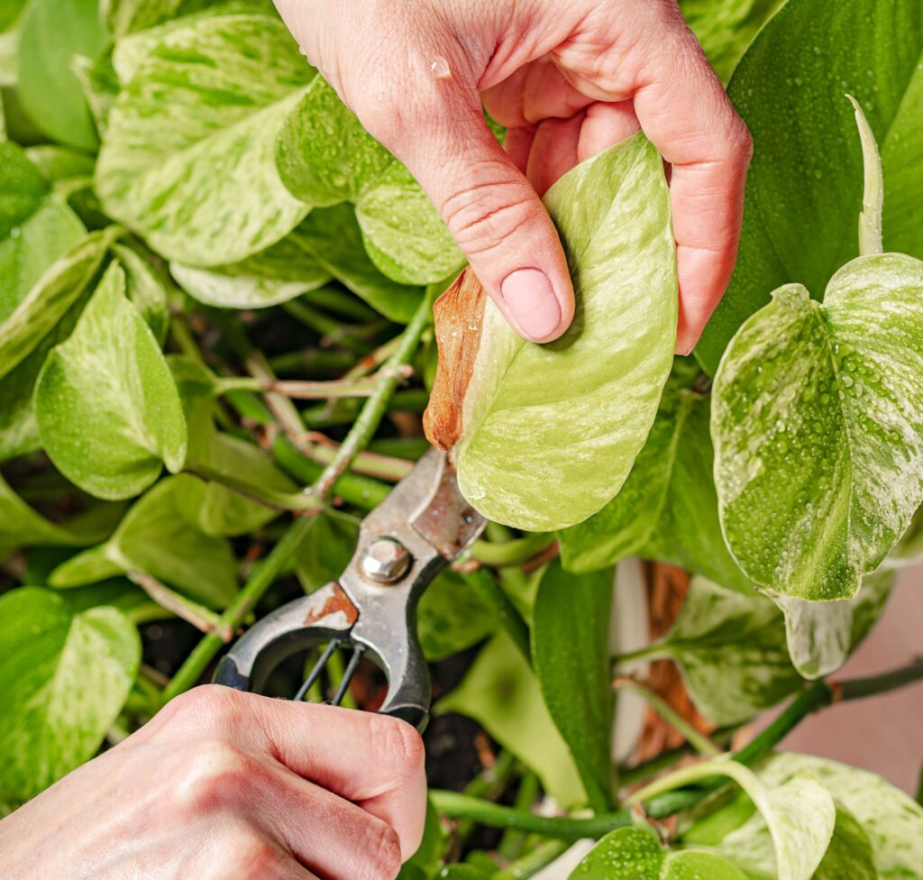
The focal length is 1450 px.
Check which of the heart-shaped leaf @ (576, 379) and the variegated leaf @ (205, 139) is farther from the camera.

variegated leaf

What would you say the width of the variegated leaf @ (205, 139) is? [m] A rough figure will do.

0.06

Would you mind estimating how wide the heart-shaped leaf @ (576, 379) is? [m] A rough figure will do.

0.05

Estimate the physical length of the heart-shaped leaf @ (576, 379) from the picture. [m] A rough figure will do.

0.08

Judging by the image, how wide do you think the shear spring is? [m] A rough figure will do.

0.01

